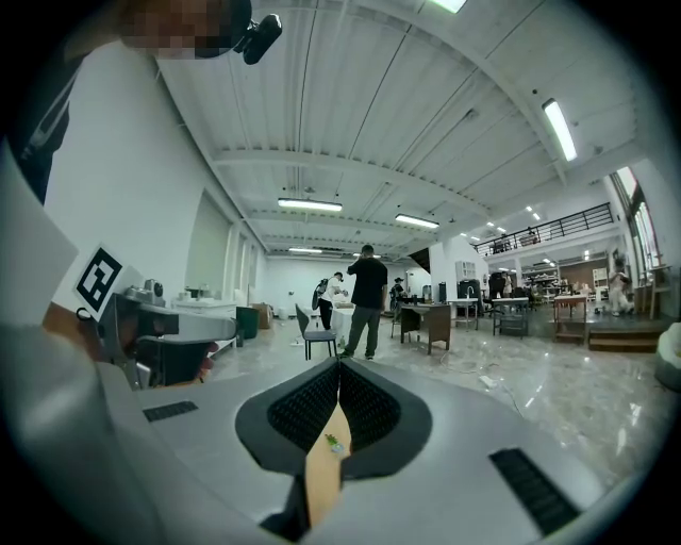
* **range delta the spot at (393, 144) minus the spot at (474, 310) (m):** -1.8
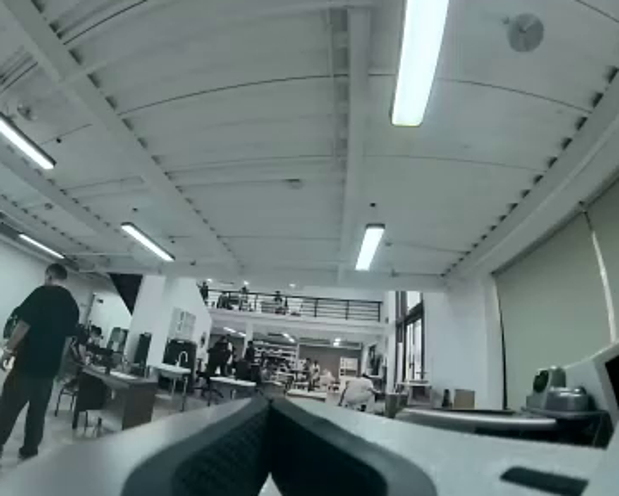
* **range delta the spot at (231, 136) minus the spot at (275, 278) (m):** -2.4
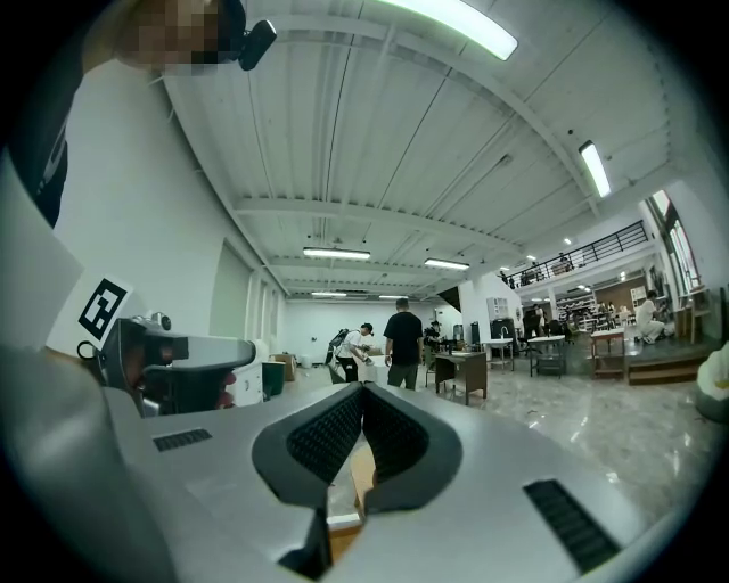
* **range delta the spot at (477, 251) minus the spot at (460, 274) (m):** -1.1
